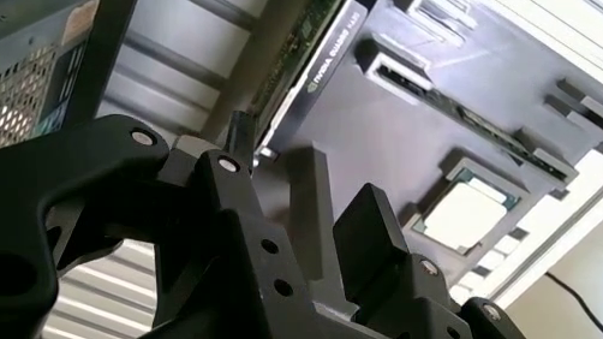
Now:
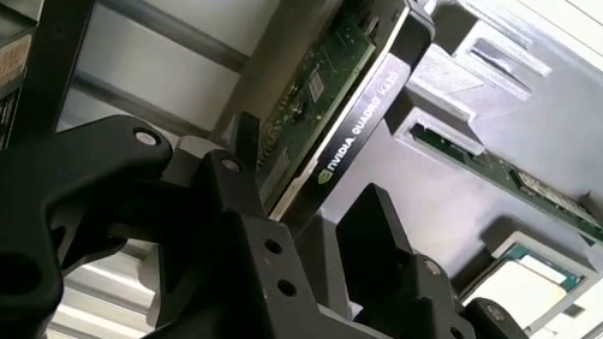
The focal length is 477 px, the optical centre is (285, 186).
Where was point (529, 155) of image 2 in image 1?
[471, 95]
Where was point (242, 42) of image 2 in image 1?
[252, 7]
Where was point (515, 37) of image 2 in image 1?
[455, 2]
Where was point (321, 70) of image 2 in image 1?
[310, 18]
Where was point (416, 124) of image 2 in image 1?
[381, 66]
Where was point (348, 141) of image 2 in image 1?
[327, 61]
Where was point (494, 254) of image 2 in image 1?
[448, 177]
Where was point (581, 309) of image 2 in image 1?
[526, 233]
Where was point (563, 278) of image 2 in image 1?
[504, 198]
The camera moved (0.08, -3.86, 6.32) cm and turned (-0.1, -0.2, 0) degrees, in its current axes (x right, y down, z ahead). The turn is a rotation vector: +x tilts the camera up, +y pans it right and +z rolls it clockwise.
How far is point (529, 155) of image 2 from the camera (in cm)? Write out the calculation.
In image 1: (471, 95)
Lens distortion: small
Without the rotation = (471, 95) rotated by (0.1, 0.2, 0) degrees = (473, 94)
Parallax in y = 94 - 155 = -61 px
Pixels from centre = 94 - 186 = -92 px
Depth = (focal length * move down - pixels from centre * move ahead) / parallax = (477 * (-3.86) - (-92) * 6.32) / (-61) = (-1841.22 - (-581.44)) / (-61) = -1259.78 / (-61) = 20.7 cm
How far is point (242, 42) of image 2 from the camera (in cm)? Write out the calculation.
In image 1: (252, 7)
Lens distortion: small
Without the rotation = (252, 7) rotated by (0.1, 0.2, 0) degrees = (254, 6)
Parallax in y = 6 - 42 = -36 px
Pixels from centre = 6 - 186 = -180 px
Depth = (focal length * move down - pixels from centre * move ahead) / parallax = (477 * (-3.86) - (-180) * 6.32) / (-36) = (-1841.22 - (-1137.6)) / (-36) = -703.62 / (-36) = 19.5 cm
